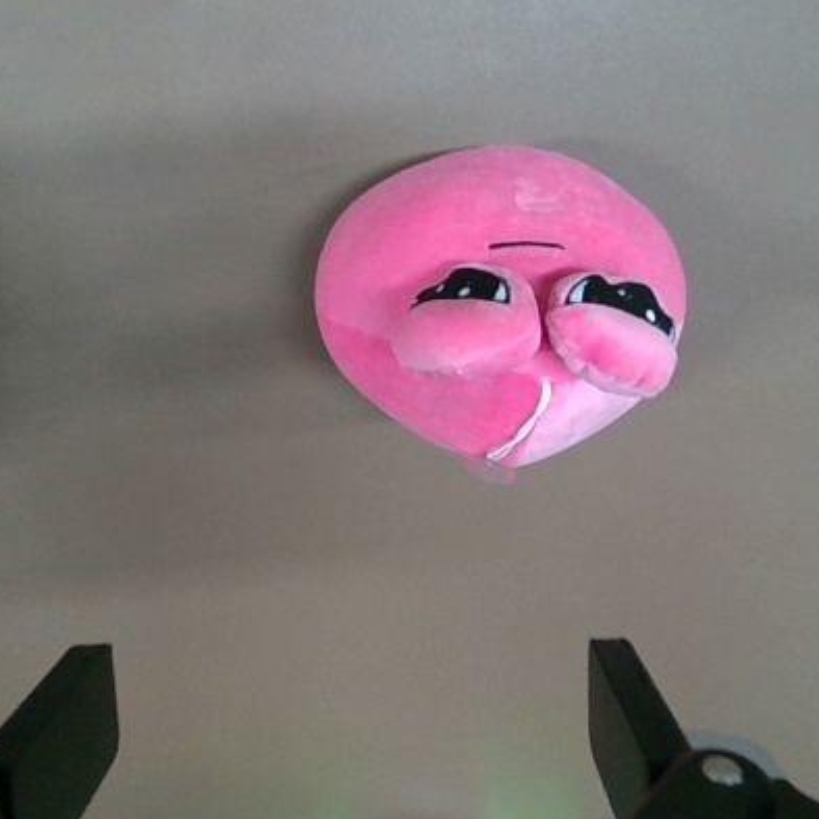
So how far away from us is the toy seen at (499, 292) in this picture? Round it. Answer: around 31 cm
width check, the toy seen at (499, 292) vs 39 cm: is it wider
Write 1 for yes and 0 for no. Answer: 0
